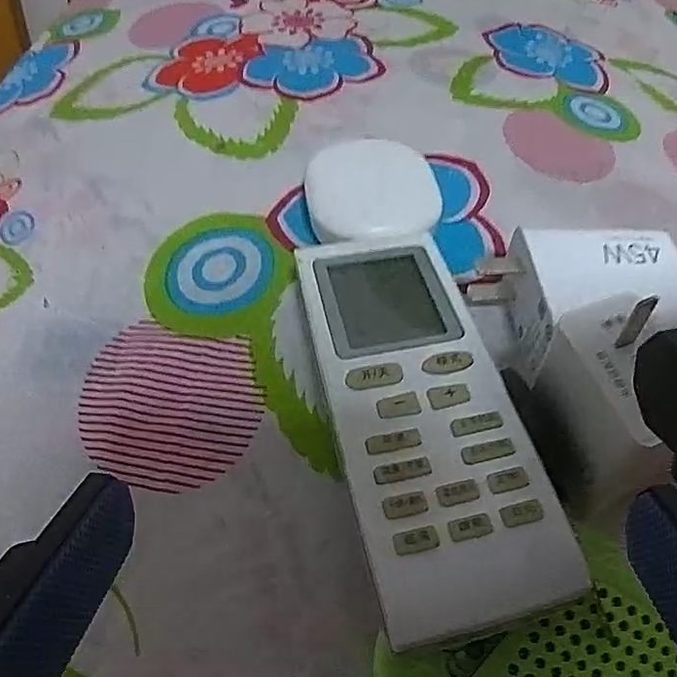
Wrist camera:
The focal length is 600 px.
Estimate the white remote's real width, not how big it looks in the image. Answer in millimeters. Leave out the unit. 42
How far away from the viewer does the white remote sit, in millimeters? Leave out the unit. 116
